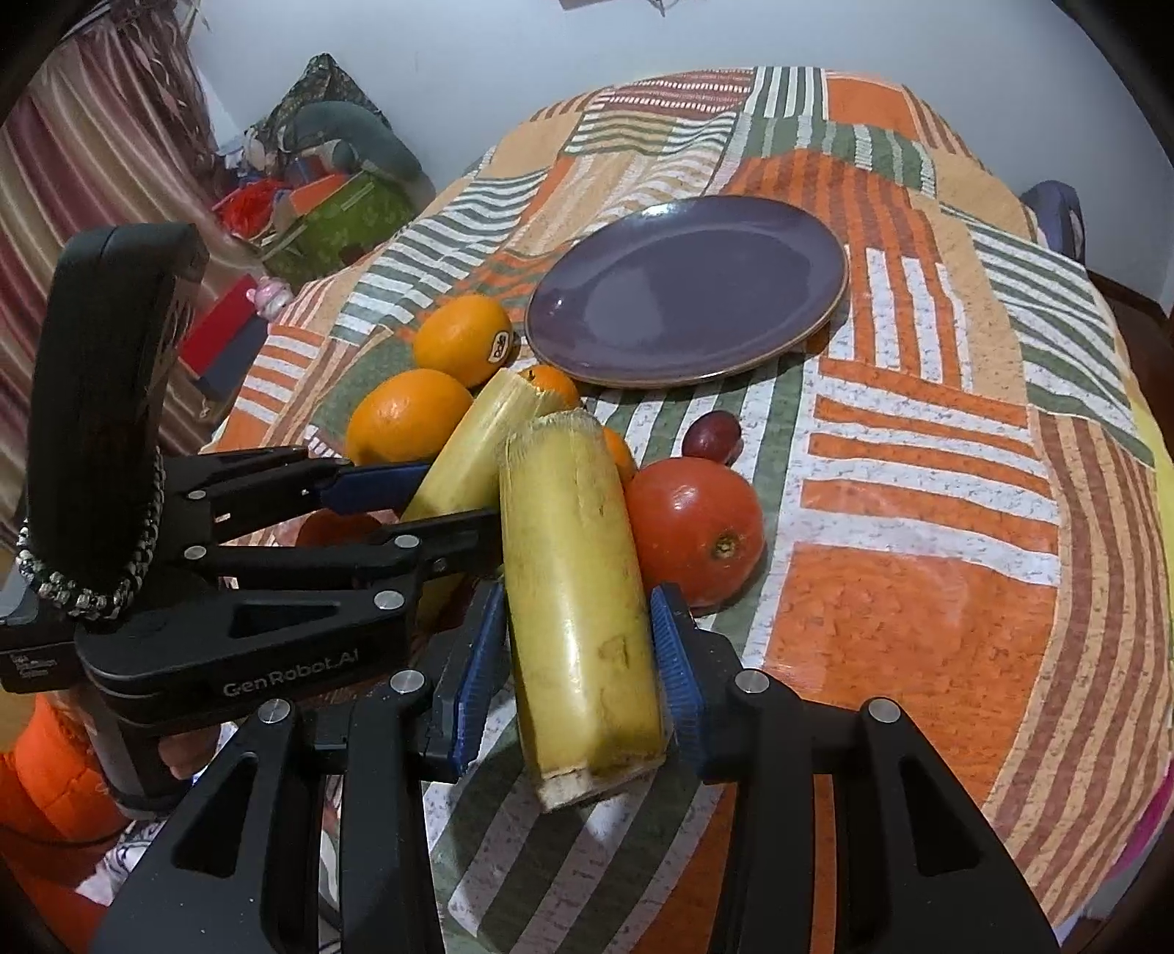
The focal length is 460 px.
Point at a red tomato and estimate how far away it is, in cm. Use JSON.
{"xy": [695, 514], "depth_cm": 12.2}
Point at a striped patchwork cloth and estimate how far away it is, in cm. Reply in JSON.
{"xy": [955, 461], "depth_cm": 13.0}
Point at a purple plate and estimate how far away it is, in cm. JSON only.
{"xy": [690, 289], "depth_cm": 23.7}
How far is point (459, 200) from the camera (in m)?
0.445
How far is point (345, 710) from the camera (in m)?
0.071
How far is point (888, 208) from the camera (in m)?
0.229
